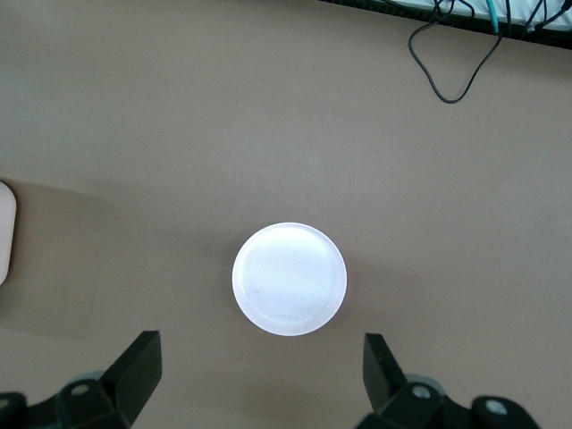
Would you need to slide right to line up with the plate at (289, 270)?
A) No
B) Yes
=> B
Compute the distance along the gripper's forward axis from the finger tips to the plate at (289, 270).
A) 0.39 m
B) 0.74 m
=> A
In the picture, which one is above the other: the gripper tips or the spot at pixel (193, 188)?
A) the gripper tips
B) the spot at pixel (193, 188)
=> B
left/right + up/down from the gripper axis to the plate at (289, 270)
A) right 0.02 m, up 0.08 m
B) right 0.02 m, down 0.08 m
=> B
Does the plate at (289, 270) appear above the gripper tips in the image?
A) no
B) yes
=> B
